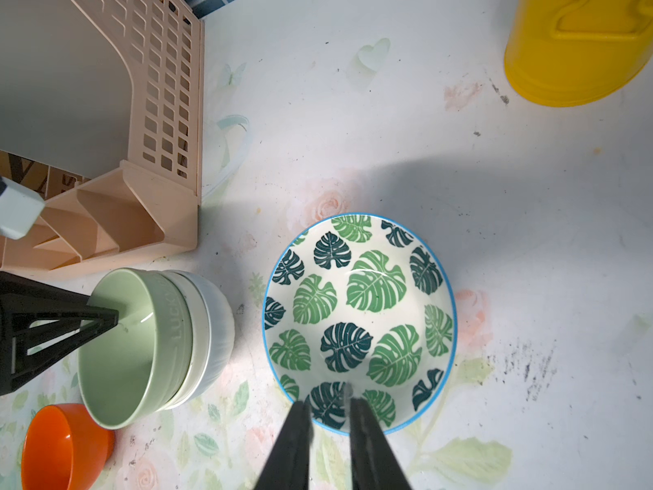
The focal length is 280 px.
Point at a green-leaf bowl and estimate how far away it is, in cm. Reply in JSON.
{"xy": [360, 312], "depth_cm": 21.6}
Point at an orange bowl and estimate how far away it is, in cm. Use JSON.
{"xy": [80, 451], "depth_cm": 30.4}
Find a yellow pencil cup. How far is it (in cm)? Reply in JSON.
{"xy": [580, 46], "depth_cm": 16.8}
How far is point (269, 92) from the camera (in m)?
0.344
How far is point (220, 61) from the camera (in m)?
0.390
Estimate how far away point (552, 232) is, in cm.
20.7
